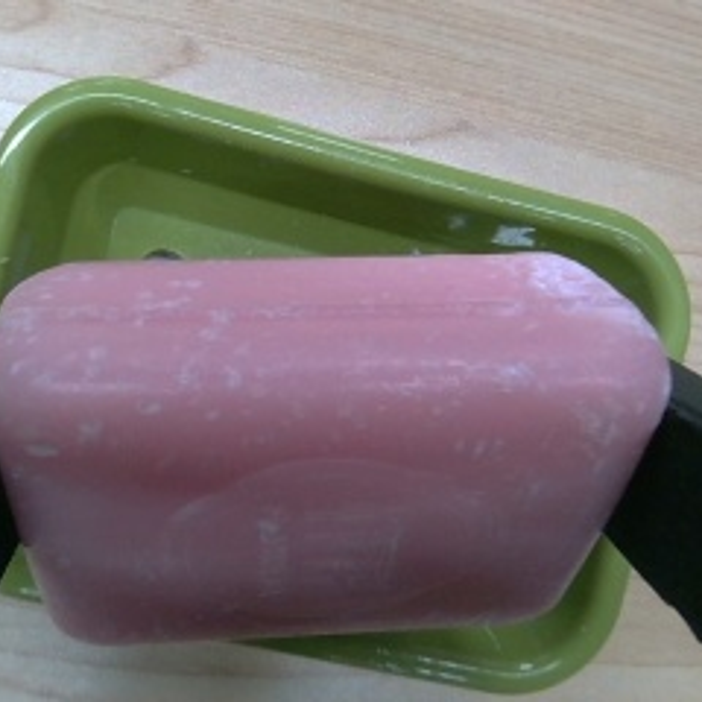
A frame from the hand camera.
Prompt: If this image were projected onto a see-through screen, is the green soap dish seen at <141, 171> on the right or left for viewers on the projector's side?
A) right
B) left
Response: B)

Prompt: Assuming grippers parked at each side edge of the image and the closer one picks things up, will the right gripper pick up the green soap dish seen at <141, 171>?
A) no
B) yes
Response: A)

